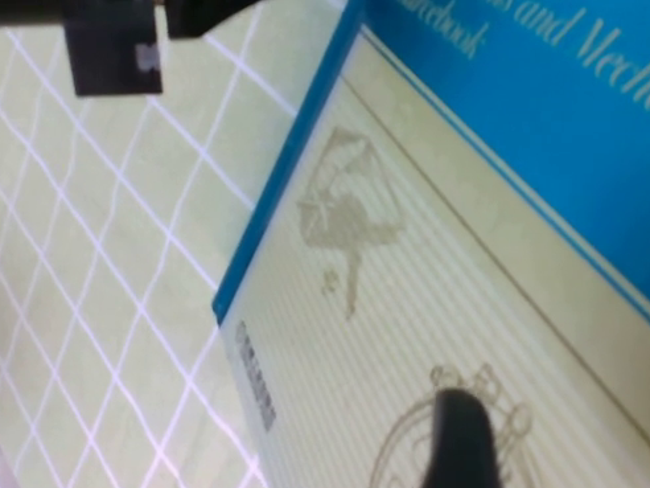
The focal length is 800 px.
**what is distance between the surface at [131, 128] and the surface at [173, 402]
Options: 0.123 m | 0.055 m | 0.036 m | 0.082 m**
0.123 m

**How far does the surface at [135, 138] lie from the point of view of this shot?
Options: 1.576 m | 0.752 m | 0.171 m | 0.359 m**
0.359 m

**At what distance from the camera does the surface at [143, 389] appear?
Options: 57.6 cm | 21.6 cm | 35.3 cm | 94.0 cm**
35.3 cm

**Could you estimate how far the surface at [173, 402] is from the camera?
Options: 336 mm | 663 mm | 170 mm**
336 mm

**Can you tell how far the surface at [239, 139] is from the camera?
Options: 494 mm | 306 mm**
306 mm

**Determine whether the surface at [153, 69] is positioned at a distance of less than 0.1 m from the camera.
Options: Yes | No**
No

